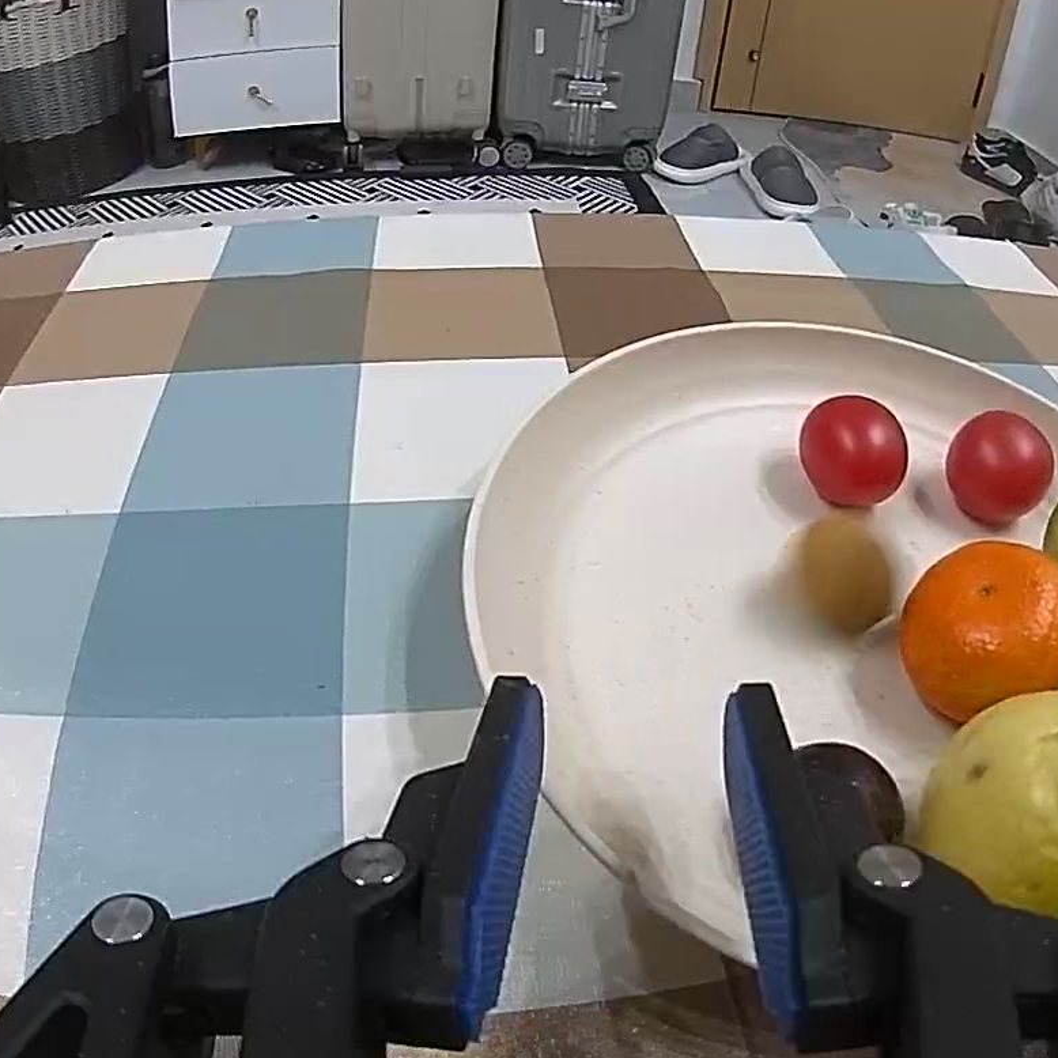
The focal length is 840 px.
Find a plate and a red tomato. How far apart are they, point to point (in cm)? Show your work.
Plate: pixel (638, 516), depth ≈ 20.8 cm
Red tomato: pixel (849, 437), depth ≈ 21.0 cm
Difference across the image ≈ 5.8 cm
Depth difference = 21.0 - 20.8 = 0.2 cm
Distance = √(difference across the image² + depth difference²) = √(5.8² + 0.2²) = 5.8 cm
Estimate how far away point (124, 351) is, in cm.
24.3
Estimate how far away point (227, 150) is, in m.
1.45
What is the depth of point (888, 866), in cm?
7.8
